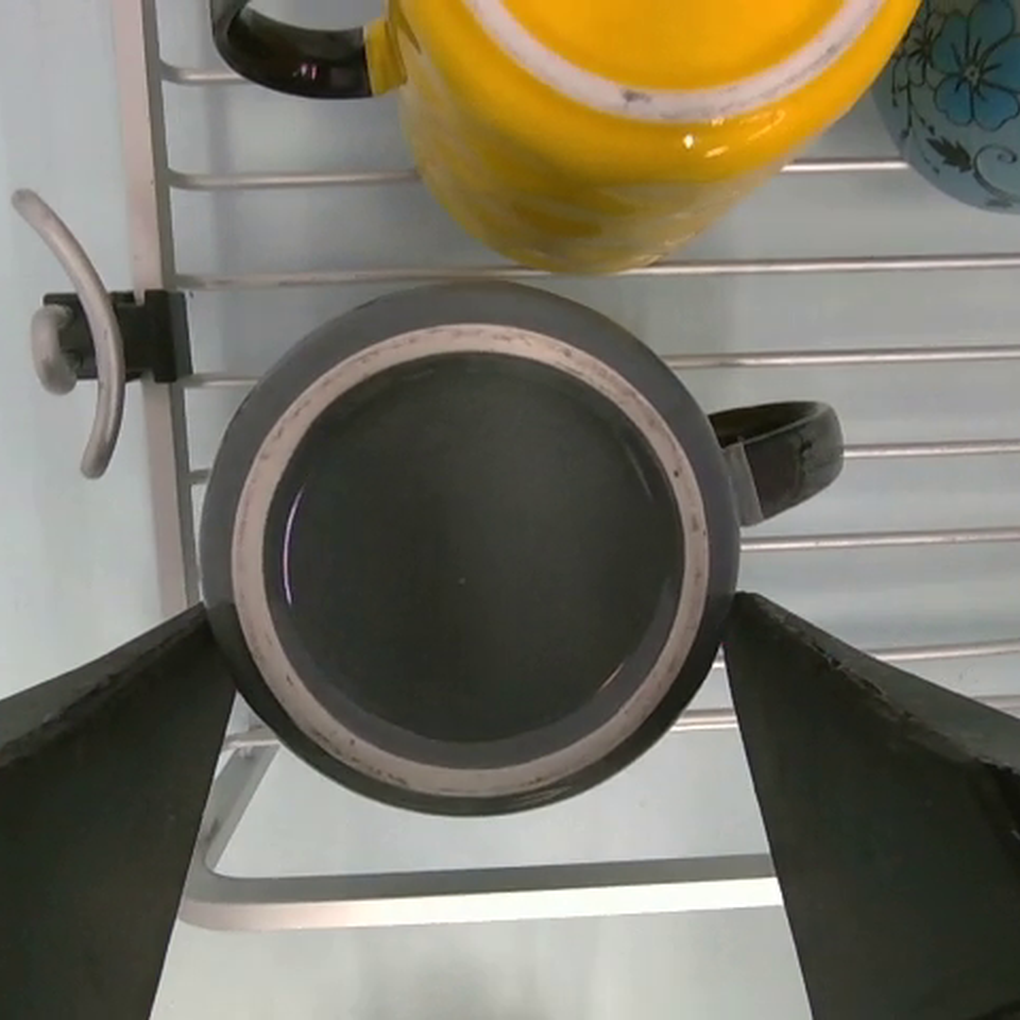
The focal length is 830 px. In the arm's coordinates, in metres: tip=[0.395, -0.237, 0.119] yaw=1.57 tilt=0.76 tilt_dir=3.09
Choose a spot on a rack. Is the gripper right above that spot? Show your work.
Rack: pixel (702, 882)
Going straight down, the gripper lands at: (479, 615)
Error right in the picture: about 0.047 m
Error up in the picture: about -0.063 m
Picture right, in the arm's axes = (cos(yaw), sin(yaw)) = (cos(1.57), sin(1.57)) = (0.001, 1.000)
Picture up, in the arm's axes = (-sin(yaw), cos(yaw)) = (-1.000, 0.001)
Move = error right * picture right + error up * picture up = 0.047 * (0.001, 1.000) + (-0.063) * (-1.000, 0.001) = (0.063, 0.047) m
Goal = tip + move = (0.395, -0.237) + (0.063, 0.047) = (0.458, -0.190) m
Distance to move = sqrt(0.063^2 + 0.047^2) = 0.079 m
Lined up (within 0.02 m)? 0.079 >= 0.02, so no
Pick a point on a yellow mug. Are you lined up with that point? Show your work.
Yellow mug: pixel (583, 132)
Going straight down, the gripper lands at: (479, 615)
Error right in the picture: about 0.016 m
Error up in the picture: about 0.076 m
Picture right, in the arm's axes = (cos(yaw), sin(yaw)) = (cos(1.57), sin(1.57)) = (0.001, 1.000)
Picture up, in the arm's axes = (-sin(yaw), cos(yaw)) = (-1.000, 0.001)
Move = error right * picture right + error up * picture up = 0.016 * (0.001, 1.000) + 0.076 * (-1.000, 0.001) = (-0.076, 0.016) m
Goal = tip + move = (0.395, -0.237) + (-0.076, 0.016) = (0.319, -0.221) m
Distance to move = sqrt((-0.076)^2 + 0.016^2) = 0.078 m
Lined up (within 0.02 m)? 0.078 >= 0.02, so no
